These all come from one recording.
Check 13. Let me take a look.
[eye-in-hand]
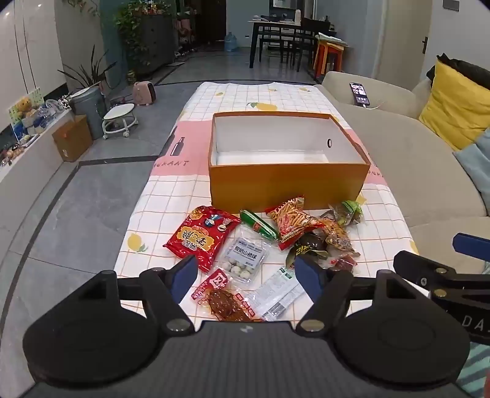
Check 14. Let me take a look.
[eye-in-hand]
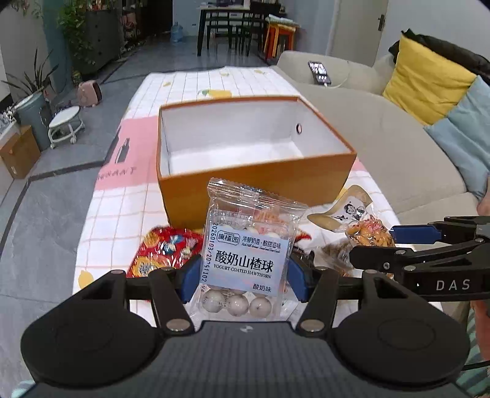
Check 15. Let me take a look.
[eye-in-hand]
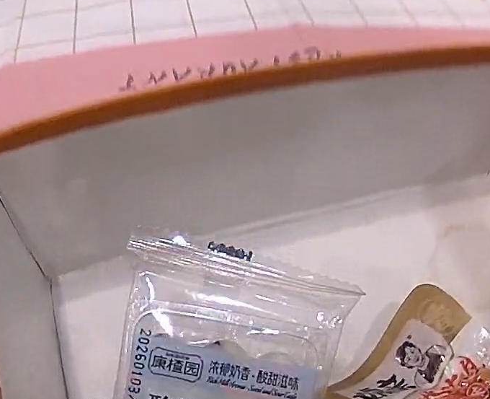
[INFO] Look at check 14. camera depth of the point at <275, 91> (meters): 0.750
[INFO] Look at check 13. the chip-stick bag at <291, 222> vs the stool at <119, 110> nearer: chip-stick bag
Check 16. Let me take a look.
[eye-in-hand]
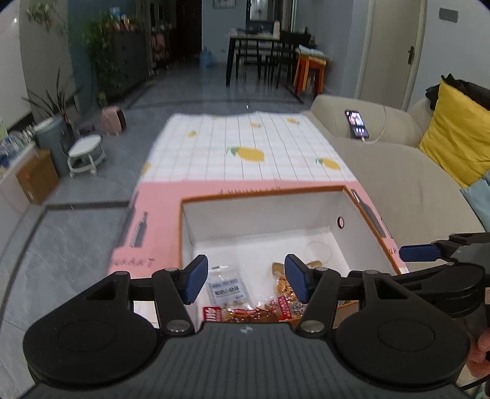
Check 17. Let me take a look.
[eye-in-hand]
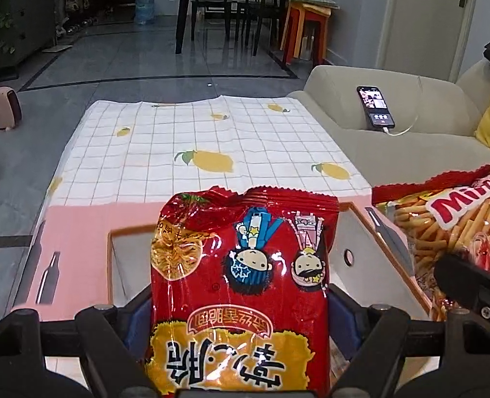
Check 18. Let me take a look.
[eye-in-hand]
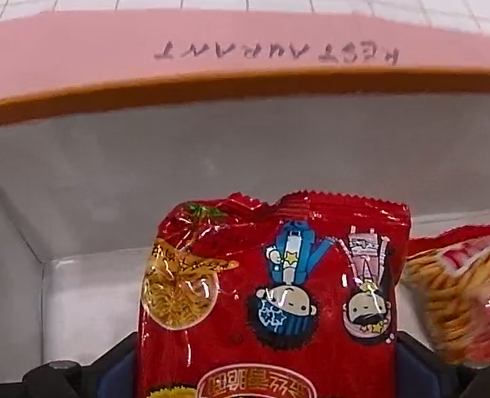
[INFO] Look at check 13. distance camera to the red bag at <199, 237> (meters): 0.372
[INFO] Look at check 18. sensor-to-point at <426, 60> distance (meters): 0.340
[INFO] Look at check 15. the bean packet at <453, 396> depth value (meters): 0.180
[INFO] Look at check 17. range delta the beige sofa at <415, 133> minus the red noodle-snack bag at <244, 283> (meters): 0.808
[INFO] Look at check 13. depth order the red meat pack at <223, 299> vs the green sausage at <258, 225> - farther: green sausage
